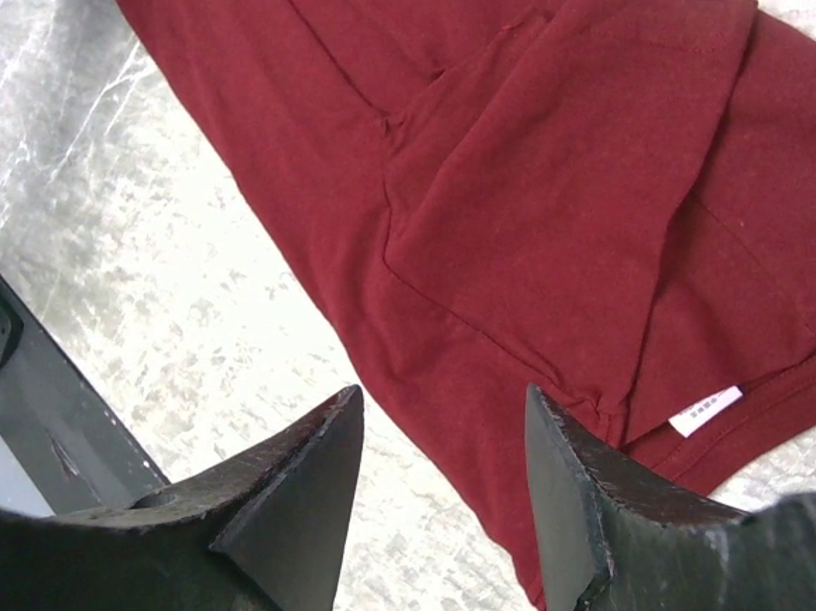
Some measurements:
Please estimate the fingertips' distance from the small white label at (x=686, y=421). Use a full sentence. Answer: The Euclidean distance from the gripper fingertips to the small white label at (x=686, y=421) is 14.1 cm.
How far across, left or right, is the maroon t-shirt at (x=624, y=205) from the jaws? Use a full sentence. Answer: Compared with the fingertips, the maroon t-shirt at (x=624, y=205) sits off to the side by 7.9 cm to the right.
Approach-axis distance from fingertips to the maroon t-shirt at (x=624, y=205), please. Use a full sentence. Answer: Ignoring sideways offset, the maroon t-shirt at (x=624, y=205) is ahead of the fingertips along the gripper's axis by 12.7 cm.
